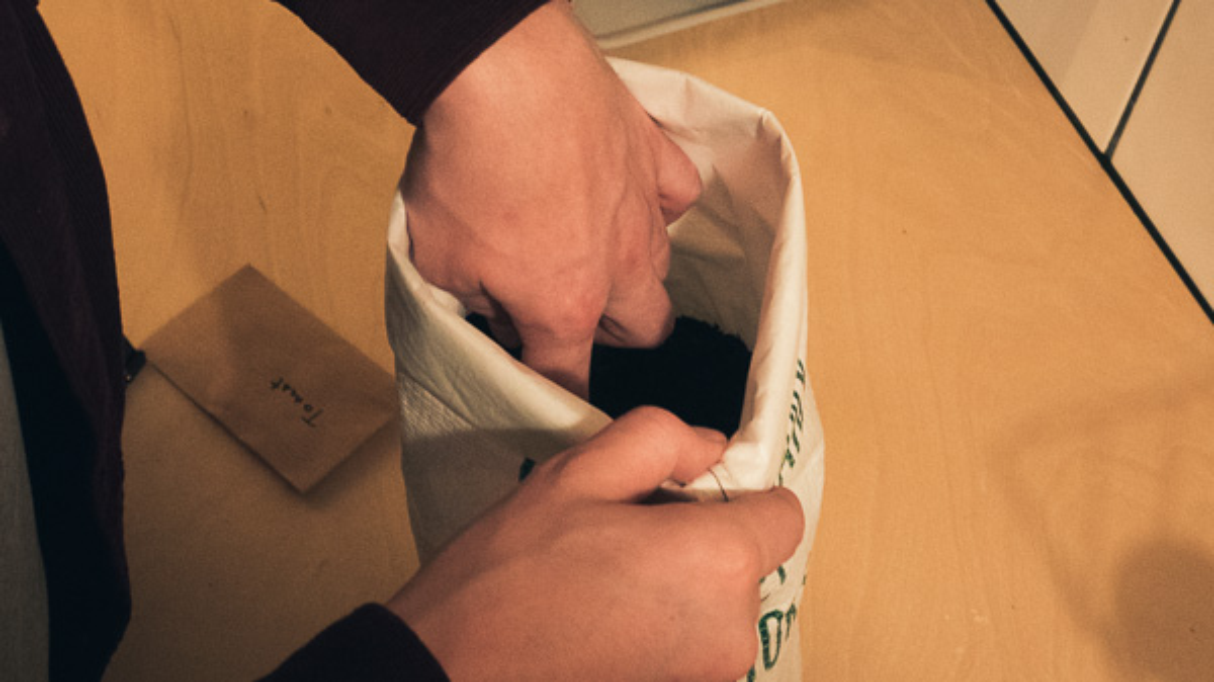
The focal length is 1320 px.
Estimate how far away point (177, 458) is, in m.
0.60
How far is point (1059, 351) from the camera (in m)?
0.58
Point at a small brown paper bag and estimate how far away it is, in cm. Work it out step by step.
Pixel: (276, 377)
Edge pixels: (181, 314), (369, 438)
Apparent span = √((369 − 181)² + (438 − 314)²) = 225 px
True span ≈ 10.5 cm
Depth = focal length × true span ÷ apparent span = 1320 × 10.5 ÷ 225 = 61.6 cm
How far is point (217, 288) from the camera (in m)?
0.64
